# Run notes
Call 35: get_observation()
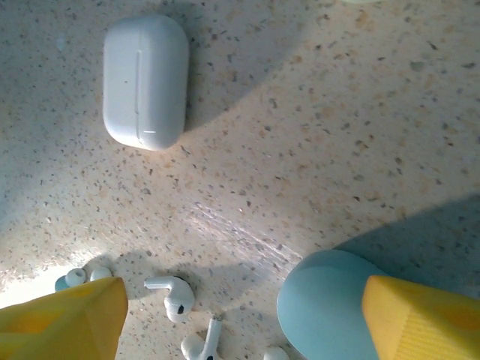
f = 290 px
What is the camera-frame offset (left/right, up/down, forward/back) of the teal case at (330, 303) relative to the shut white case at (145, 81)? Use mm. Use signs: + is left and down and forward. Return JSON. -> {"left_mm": -72, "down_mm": 86, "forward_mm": -23}
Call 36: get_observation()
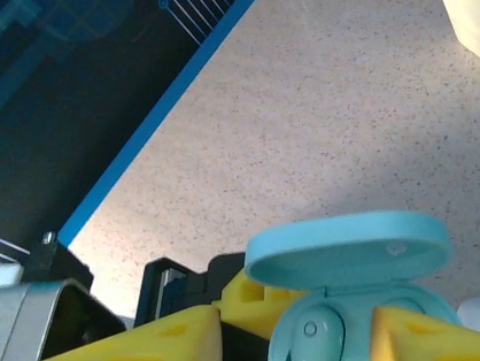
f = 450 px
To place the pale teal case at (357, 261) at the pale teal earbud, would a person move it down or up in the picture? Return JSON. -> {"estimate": "down"}
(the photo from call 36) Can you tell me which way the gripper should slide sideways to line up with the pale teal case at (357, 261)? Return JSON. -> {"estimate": "right"}
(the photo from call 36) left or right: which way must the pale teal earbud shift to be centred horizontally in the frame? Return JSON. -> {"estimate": "left"}
